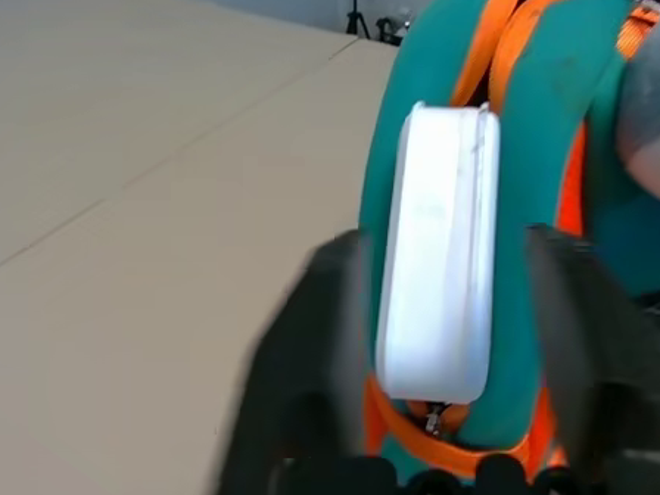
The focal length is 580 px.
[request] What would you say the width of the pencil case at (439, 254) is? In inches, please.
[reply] 1.1 in.
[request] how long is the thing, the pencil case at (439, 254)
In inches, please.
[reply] 3.4 in.
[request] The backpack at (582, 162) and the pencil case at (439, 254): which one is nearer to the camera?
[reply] The pencil case.
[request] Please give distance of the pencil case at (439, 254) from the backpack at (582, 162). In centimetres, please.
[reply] 7.7 cm.
